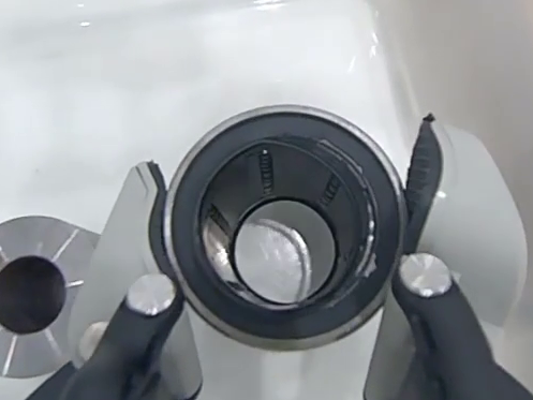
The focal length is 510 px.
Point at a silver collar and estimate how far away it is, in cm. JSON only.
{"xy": [14, 294], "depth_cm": 12.3}
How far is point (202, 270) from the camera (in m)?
0.100
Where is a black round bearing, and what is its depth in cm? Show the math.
Position in the image: (184, 221)
Endpoints: (245, 342), (322, 111)
Size in the image = √((322 - 245)² + (342 - 111)²) = 243 px
Physical size ≈ 4.9 cm
Depth = focal length · physical size / size in the image = 510 · 4.9 / 243 = 10.3 cm
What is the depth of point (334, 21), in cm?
19.9
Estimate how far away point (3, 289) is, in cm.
12.2
